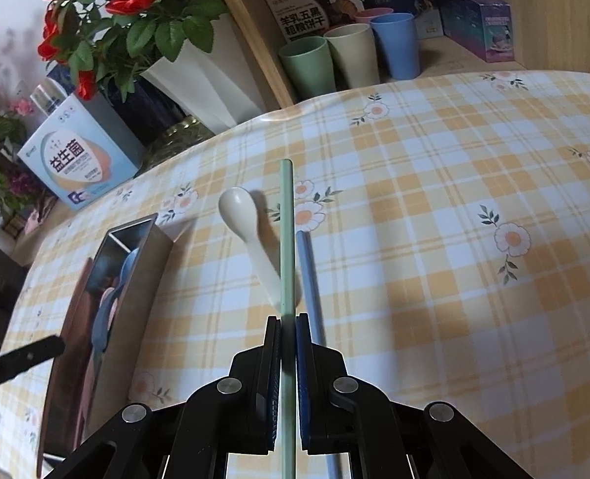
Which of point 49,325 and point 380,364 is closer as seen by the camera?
point 380,364

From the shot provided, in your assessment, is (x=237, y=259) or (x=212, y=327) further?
(x=237, y=259)

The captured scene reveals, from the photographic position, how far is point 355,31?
380 millimetres

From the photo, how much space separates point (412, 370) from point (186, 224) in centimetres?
27.9

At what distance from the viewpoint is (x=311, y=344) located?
97 mm

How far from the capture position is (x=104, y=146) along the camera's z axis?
0.51 meters

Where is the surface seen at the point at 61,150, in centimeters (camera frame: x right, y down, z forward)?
(-50.8, -20.3, 50.1)

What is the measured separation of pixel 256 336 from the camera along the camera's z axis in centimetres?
21.4

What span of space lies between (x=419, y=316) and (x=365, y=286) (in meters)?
0.04

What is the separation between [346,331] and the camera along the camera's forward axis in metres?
0.19

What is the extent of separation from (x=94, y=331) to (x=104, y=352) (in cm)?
2.2

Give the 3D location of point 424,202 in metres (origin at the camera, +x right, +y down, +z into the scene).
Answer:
(0.106, -0.031, 0.233)

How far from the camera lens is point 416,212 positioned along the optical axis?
9.08 inches

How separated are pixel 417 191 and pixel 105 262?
13.45 inches

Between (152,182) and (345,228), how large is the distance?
0.35m

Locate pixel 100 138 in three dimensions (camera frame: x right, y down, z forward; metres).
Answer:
(-0.390, -0.209, 0.500)

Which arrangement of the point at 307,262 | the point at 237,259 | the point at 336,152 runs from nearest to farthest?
the point at 307,262 → the point at 237,259 → the point at 336,152

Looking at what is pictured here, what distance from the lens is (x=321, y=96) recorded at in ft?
1.25

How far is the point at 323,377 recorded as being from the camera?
0.271ft

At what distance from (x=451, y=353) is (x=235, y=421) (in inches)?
5.62

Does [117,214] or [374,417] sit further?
[117,214]

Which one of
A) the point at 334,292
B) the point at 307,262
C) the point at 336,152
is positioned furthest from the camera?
the point at 336,152

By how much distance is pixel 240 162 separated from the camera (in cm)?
37.3
